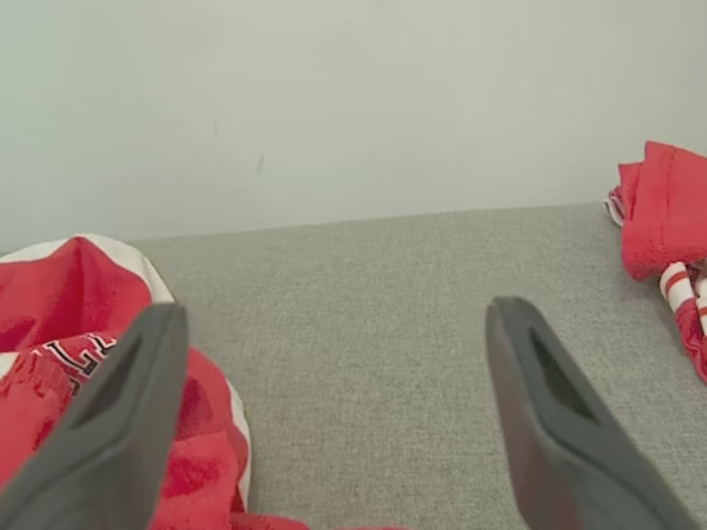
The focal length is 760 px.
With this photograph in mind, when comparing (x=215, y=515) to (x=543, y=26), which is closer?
(x=215, y=515)

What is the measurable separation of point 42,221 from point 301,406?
475 mm

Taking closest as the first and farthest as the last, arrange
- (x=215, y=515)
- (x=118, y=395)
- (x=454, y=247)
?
(x=118, y=395)
(x=215, y=515)
(x=454, y=247)

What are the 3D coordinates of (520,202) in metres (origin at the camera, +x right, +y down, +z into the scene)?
(0.143, -0.054, 0.646)

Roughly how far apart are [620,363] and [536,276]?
8.7 cm

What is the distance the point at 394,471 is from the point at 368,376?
0.058 metres

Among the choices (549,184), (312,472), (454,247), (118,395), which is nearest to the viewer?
(118,395)

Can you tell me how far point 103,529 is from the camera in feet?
0.256

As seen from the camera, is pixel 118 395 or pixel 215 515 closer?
pixel 118 395

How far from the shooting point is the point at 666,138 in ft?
2.016

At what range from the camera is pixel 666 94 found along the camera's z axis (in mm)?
601

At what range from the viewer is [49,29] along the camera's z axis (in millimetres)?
620

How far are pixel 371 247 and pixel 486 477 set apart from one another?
0.208m

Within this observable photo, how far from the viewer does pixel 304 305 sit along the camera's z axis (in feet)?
1.262

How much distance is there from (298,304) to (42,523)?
1.029ft

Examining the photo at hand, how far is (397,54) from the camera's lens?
60.6cm

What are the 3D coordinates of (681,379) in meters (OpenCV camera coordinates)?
(0.132, 0.046, 0.297)

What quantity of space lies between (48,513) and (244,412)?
23.8 cm

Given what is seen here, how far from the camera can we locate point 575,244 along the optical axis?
420 mm

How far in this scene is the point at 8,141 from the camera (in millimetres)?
662

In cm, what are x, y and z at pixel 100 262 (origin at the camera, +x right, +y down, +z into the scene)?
(-11.5, -0.1, 33.9)

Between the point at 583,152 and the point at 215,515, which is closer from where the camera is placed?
the point at 215,515

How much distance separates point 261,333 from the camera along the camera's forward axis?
0.362 meters
